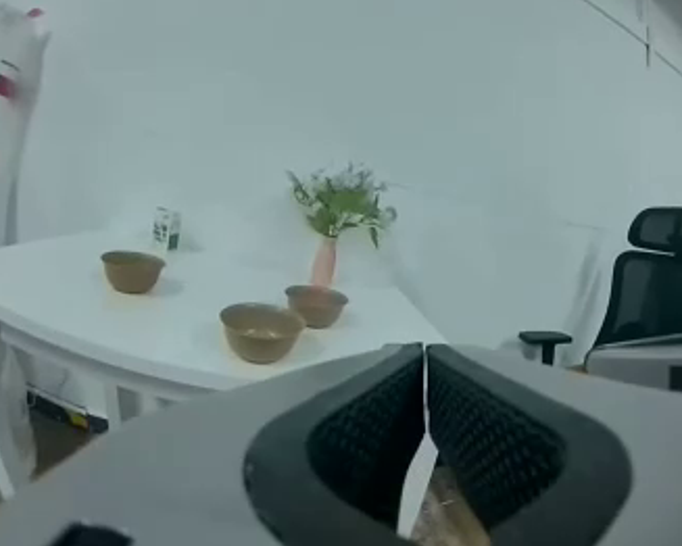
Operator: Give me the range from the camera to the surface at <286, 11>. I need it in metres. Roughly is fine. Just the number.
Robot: 0.77
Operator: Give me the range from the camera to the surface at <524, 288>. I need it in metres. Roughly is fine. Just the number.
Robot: 1.05
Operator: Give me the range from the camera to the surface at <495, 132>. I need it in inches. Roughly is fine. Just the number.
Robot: 36
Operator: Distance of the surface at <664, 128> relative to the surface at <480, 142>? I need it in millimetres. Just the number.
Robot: 1207
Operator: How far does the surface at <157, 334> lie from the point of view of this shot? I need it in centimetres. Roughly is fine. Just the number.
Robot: 45
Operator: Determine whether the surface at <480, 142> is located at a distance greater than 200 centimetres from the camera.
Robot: No
